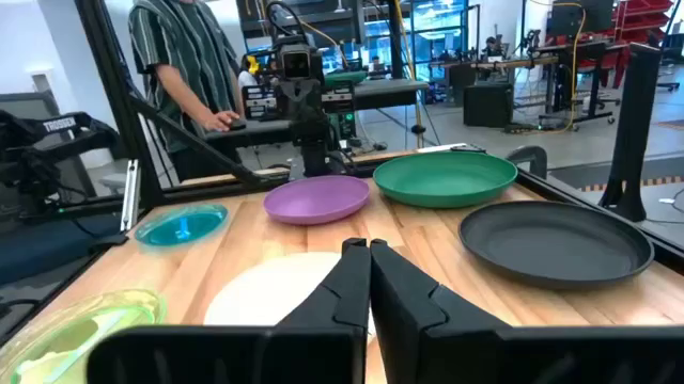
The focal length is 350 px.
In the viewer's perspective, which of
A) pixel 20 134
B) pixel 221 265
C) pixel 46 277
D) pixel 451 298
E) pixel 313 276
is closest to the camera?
pixel 451 298

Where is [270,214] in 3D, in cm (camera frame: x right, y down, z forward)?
(-11.3, 3.4, 57.5)

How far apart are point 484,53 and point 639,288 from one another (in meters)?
5.34

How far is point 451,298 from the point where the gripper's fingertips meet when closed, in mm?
42

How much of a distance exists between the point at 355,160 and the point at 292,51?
0.34 metres

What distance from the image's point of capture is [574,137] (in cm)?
403.4

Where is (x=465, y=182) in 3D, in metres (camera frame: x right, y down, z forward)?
(0.231, -0.021, 0.635)

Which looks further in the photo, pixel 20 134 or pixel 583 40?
pixel 583 40

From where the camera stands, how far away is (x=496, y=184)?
1.963 ft

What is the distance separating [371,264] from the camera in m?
0.09

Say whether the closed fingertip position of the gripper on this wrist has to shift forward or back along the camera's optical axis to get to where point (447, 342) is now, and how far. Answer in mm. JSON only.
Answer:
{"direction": "back", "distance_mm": 57}

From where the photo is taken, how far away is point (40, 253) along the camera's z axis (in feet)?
4.41

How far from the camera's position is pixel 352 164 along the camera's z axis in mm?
801

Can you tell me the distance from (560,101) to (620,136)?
110.84 inches

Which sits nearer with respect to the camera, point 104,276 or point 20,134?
point 104,276

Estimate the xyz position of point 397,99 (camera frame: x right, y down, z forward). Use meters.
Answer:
(0.237, -0.390, 1.432)

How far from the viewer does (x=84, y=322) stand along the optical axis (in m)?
0.39

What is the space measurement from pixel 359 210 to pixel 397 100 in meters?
0.96

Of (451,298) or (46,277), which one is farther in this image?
(46,277)

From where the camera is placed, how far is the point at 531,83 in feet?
16.34

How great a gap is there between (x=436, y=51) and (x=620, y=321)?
554.6cm

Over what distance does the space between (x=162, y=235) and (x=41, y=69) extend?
5.17m

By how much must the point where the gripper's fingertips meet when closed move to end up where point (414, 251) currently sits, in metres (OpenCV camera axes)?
(0.086, 0.055, 0.340)

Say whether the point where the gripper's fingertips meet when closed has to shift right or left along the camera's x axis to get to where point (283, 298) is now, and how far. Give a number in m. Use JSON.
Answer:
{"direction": "left", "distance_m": 0.073}

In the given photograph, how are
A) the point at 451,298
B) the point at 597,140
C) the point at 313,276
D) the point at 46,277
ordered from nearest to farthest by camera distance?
the point at 451,298 → the point at 313,276 → the point at 46,277 → the point at 597,140

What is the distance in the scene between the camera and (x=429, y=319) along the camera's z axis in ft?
0.20

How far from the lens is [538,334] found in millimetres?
35
